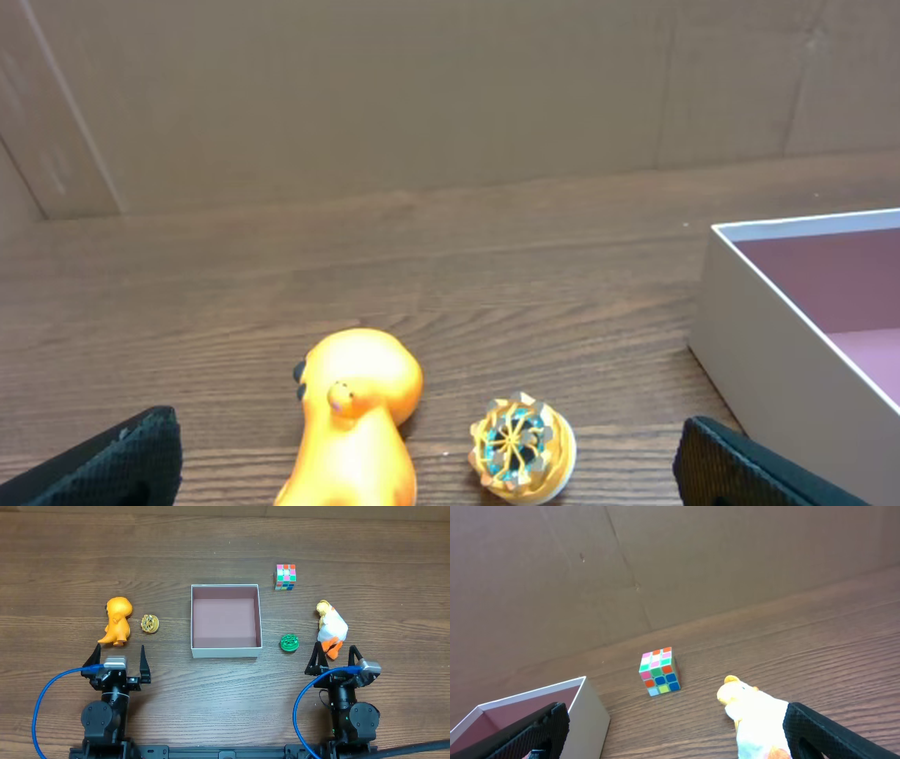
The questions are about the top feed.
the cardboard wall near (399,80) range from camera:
548 mm.
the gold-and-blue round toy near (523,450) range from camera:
249 mm.
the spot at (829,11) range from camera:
523 mm.
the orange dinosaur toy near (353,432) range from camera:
223 mm.
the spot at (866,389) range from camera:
195 mm.
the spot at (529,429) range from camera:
254 mm.
